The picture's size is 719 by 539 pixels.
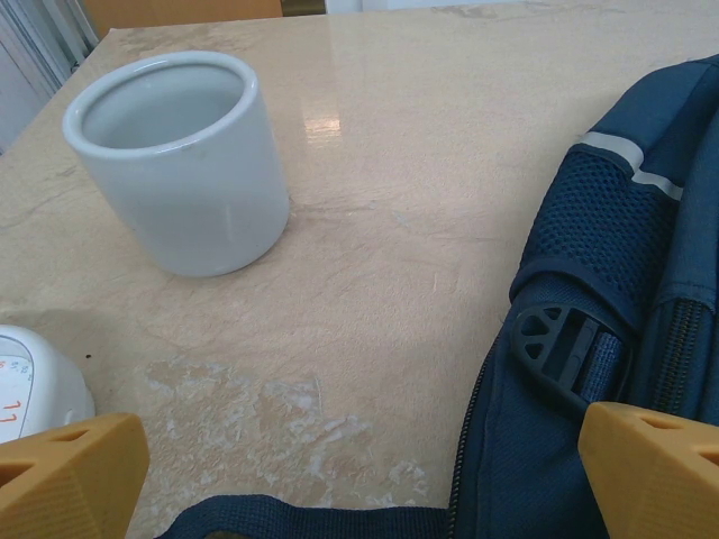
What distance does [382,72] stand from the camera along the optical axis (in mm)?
314

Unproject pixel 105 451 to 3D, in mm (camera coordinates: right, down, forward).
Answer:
(-46, 34, 81)

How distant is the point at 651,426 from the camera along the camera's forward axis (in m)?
0.08

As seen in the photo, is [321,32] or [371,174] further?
[321,32]

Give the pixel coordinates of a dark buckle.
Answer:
[562,349]

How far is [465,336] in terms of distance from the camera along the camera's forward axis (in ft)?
0.58

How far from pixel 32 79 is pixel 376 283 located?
0.41 m

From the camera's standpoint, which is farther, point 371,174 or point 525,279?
point 371,174

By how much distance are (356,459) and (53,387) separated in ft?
0.36

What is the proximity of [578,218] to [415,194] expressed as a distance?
3.59 inches

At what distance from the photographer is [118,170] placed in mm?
160

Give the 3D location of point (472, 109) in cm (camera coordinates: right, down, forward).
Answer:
(7.3, -10.0, 27.5)

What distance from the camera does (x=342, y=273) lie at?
203 millimetres

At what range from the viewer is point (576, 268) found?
14.3 centimetres

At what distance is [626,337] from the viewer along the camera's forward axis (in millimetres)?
131

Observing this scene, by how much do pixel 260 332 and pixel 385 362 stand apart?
55 millimetres

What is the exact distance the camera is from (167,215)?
0.17 meters

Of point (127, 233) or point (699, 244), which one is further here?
point (127, 233)
